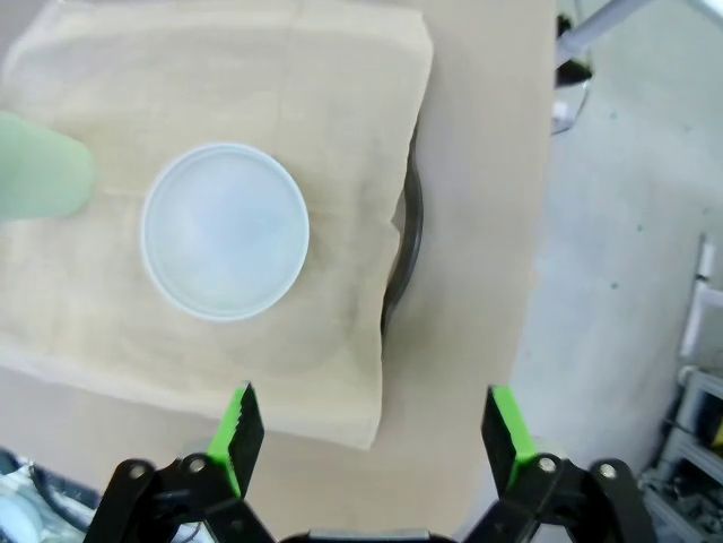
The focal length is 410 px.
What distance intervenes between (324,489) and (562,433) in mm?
1278

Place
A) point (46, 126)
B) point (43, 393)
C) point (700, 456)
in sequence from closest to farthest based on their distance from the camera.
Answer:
point (46, 126) → point (43, 393) → point (700, 456)

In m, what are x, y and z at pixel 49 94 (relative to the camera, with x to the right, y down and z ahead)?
(-0.286, -0.166, 0.261)

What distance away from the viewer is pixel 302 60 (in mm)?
271

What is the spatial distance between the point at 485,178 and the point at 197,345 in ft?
0.855

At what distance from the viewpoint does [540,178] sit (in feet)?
1.013

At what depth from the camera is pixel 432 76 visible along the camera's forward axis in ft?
0.964

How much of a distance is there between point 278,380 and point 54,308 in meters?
0.217

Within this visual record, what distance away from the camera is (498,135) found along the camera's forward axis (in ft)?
0.993

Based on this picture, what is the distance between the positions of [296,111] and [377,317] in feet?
0.535

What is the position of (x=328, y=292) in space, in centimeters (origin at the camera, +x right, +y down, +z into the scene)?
(-2.9, 0.9, 30.2)

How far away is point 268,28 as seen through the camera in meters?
0.266

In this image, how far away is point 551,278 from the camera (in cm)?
122.7

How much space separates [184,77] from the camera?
0.895 ft

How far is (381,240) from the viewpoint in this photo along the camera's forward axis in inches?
11.63

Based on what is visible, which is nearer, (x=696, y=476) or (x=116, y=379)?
(x=116, y=379)

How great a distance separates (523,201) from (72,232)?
38.0 centimetres

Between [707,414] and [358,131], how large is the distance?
1734mm

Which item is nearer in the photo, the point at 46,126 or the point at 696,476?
the point at 46,126

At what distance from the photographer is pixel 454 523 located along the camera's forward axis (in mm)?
350

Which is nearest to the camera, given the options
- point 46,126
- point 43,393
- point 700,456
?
point 46,126

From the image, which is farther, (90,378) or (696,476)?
(696,476)

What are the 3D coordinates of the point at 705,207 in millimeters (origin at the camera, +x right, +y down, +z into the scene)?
(1345, -288, 1222)
